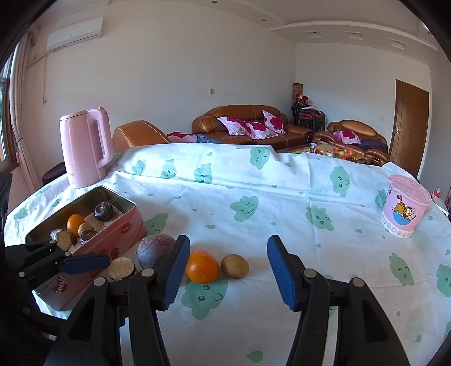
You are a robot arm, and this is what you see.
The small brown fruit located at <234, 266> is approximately 2.9 centimetres in width.
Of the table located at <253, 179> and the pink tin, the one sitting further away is the table.
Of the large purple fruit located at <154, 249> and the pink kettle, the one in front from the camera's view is the large purple fruit.
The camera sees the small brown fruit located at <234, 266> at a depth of 16.4 centimetres.
